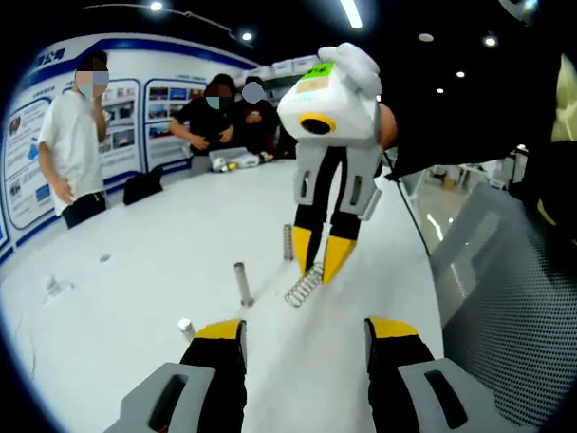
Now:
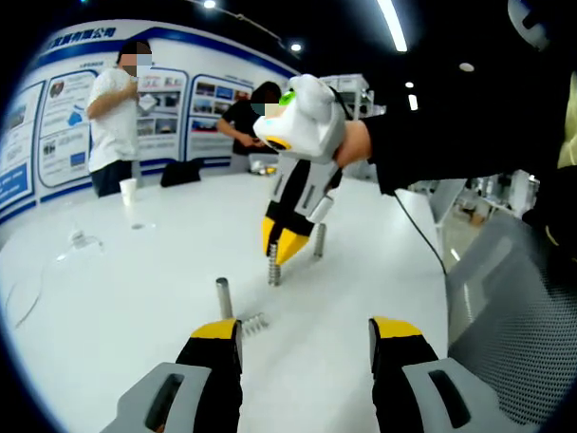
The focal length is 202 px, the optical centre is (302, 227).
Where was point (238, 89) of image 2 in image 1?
[192, 88]
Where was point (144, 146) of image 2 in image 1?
[105, 164]
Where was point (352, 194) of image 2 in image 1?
hidden
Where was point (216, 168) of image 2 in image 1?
[176, 173]
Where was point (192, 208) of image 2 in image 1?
[155, 225]
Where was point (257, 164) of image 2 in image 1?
[218, 162]
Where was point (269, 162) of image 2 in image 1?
[232, 157]
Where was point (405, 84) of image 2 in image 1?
hidden
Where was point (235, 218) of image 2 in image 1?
[199, 229]
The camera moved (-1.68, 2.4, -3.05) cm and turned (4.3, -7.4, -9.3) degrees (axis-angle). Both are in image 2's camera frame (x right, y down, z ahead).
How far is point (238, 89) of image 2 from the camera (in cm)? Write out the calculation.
Match in image 1: (192, 88)
Lens distortion: too large to triangulate
Depth ≈ 215.8 cm
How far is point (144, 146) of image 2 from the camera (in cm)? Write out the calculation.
Match in image 1: (105, 164)
Lens distortion: too large to triangulate
Depth ≈ 146.5 cm
